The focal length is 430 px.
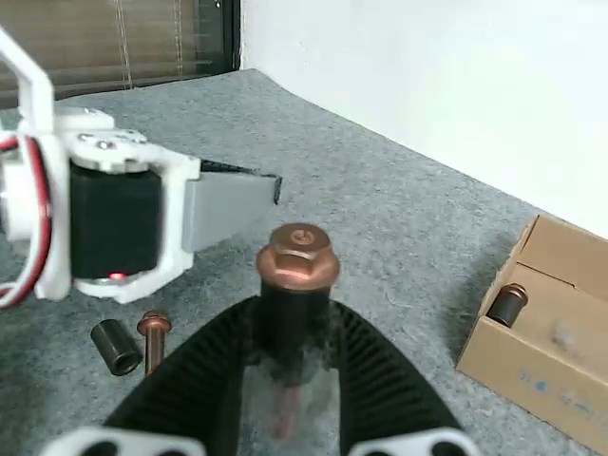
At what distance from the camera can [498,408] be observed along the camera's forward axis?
26.4 centimetres

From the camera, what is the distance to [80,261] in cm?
14.0

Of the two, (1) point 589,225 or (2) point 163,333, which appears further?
(1) point 589,225

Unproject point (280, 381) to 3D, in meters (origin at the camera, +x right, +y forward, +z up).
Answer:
(-0.009, 0.115, -0.041)

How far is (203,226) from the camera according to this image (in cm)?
16.5

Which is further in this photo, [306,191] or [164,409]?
[306,191]

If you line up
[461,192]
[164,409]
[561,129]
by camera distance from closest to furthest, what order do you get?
[164,409], [561,129], [461,192]

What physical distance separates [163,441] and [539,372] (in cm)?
23.7

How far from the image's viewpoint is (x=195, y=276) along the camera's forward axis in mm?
332

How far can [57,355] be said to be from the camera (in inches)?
10.39

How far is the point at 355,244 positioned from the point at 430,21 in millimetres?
288

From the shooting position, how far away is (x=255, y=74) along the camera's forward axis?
770 mm

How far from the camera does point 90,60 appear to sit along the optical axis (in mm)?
647

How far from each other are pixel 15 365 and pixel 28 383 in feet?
0.058

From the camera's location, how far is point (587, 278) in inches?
13.81

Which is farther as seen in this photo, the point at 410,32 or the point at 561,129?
the point at 410,32

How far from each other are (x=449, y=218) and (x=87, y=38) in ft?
1.890

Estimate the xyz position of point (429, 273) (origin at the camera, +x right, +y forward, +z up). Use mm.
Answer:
(97, 364, -38)

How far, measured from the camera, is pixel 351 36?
57.6 cm

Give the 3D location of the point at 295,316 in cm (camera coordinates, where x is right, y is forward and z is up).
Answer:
(-0.5, 10.7, -2.2)

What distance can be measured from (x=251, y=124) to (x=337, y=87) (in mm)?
140

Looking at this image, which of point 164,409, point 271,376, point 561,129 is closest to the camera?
point 164,409

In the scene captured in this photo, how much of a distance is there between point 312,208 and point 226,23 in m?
0.471
